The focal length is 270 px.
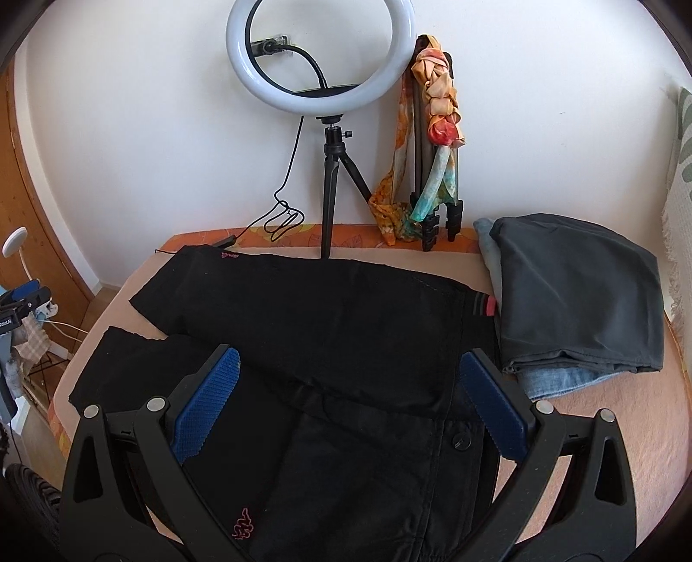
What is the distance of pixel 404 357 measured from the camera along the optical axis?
275 mm

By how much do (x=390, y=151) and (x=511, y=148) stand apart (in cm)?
20.6

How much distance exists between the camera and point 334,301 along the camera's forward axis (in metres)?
0.35

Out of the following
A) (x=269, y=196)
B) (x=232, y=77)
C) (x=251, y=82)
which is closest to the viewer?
(x=251, y=82)

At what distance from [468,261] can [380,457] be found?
30.7 cm

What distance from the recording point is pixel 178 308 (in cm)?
36.3

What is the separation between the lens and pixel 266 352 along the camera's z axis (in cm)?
28.6

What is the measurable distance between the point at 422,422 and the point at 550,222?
341mm

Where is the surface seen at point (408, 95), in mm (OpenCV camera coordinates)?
(84, -242, 297)

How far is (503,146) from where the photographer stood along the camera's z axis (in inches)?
13.45

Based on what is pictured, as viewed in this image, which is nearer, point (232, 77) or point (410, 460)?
point (410, 460)

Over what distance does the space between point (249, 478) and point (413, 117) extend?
47.9 cm

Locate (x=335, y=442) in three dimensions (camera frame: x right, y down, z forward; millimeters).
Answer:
(-11, 158, 214)

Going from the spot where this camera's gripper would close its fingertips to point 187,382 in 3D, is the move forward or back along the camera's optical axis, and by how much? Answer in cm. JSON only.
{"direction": "back", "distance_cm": 5.4}

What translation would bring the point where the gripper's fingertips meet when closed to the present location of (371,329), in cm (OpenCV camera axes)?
(2.8, 3.0, 18.2)

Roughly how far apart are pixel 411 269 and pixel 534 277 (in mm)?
183

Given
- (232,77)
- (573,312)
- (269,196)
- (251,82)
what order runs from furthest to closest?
(269,196) > (232,77) > (251,82) > (573,312)

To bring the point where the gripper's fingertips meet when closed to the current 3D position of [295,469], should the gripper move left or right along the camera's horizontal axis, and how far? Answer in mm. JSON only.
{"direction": "left", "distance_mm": 49}

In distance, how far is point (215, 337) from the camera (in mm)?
308

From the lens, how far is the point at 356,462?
0.20m

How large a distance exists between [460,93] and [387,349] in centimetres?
37.8

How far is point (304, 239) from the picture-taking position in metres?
0.50

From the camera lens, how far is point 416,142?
35.5 centimetres

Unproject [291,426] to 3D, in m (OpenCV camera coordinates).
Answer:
(-0.056, 0.152, 0.230)

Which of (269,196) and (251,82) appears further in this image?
(269,196)

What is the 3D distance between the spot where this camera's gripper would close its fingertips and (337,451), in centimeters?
15.0

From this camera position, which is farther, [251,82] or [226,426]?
[251,82]
